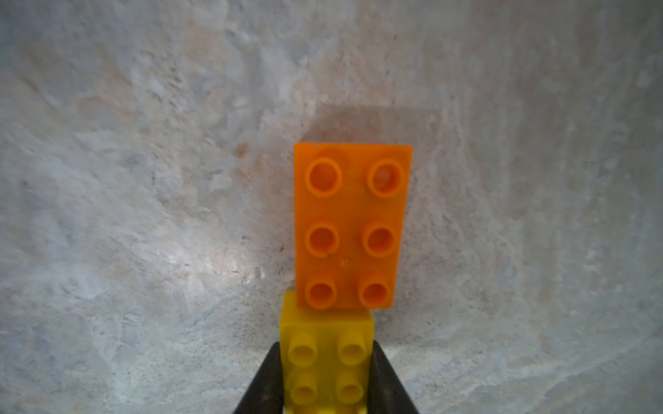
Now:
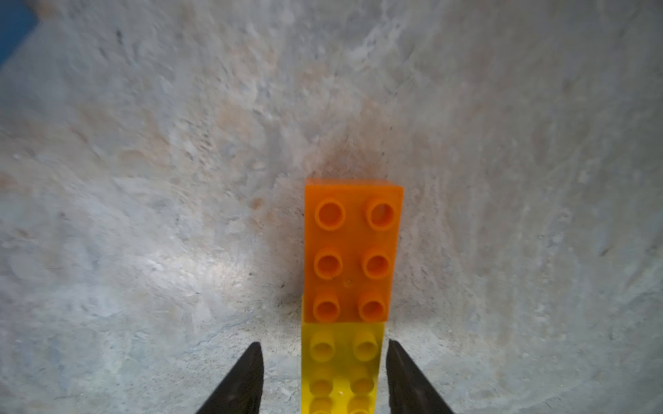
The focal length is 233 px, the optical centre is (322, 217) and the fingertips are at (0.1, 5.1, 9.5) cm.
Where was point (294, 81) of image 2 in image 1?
out of view
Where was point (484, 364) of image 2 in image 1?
[523, 326]
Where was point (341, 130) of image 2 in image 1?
[334, 46]
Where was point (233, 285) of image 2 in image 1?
[225, 253]
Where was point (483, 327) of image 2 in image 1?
[521, 283]
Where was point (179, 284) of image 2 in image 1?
[165, 256]
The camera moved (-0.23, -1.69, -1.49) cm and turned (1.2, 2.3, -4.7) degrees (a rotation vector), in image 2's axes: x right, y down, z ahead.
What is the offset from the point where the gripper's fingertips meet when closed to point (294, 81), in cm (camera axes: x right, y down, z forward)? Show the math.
In image 1: out of view, so can't triangulate
Depth ≈ 8.3 cm
Right of the camera ≈ -1.0 cm
Down from the camera ≈ -4.6 cm
Offset = (right, down, depth) − fingertips = (-1.0, -4.6, 8.3) − (0.1, 5.1, 9.5) = (-1.1, -9.7, -1.2) cm
Between the fingers? no
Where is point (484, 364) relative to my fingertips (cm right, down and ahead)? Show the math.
In image 1: (523, 326)
Lens distortion: small, but non-square pixels can throw off triangulation
Depth ≈ 12.3 cm
Right of the camera ≈ 8.6 cm
Down from the camera ≈ 7.2 cm
Offset = (right, down, depth) − fingertips = (8.6, 7.2, 12.3) − (0.1, 5.1, 9.5) = (8.5, 2.1, 2.8) cm
Between the fingers? no
